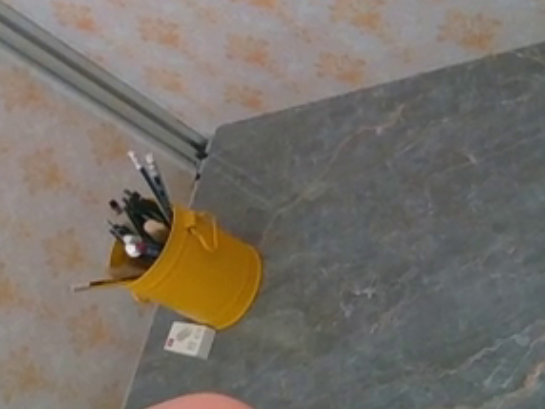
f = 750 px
Input: Which is farther out, the surface at (524, 229) or the surface at (263, 200)?
Output: the surface at (263, 200)
Input: Which is farther out, the surface at (313, 16) or the surface at (94, 244)?
Output: the surface at (94, 244)
Input: Which is farther out, the surface at (267, 105) or the surface at (406, 166)?
Output: the surface at (267, 105)
Input: From the surface at (406, 166), how far is the surface at (46, 349)?
Output: approximately 44.3 cm
